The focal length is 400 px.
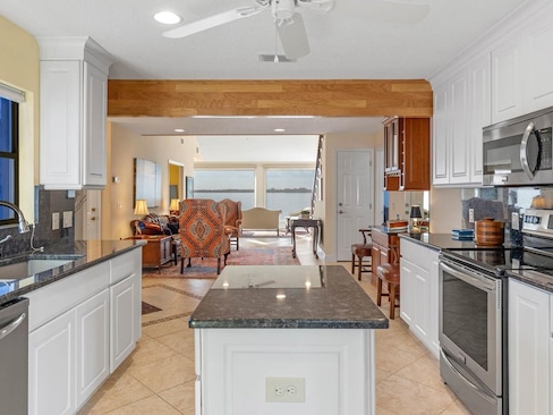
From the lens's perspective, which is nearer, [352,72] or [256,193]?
[352,72]

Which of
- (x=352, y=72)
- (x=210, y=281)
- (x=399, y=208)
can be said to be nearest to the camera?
(x=352, y=72)

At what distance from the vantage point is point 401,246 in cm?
358

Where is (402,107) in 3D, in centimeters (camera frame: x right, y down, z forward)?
(122, -98, 387)

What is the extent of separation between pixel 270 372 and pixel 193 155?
34.9 feet

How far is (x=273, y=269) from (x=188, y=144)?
9317 mm

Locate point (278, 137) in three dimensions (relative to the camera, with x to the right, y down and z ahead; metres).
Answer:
(0.04, -1.89, 10.70)

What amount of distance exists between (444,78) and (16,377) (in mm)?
3685

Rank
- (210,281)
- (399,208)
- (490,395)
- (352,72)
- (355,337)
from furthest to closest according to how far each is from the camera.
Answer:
(399,208) → (210,281) → (352,72) → (490,395) → (355,337)

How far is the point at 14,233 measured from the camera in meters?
2.50

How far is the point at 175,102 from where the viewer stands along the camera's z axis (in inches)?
149

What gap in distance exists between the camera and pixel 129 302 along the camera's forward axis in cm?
282

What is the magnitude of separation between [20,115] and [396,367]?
321 cm

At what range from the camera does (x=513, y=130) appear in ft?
8.08

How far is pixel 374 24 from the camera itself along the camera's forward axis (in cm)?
258

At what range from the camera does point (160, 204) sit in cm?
824

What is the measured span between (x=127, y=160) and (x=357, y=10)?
5525 millimetres

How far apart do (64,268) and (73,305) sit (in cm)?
21

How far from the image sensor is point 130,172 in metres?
6.69

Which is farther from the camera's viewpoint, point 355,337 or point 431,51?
point 431,51

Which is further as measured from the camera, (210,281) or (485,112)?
(210,281)

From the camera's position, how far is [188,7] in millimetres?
2306

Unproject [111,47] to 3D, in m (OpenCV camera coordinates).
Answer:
(-1.24, -1.21, 2.92)
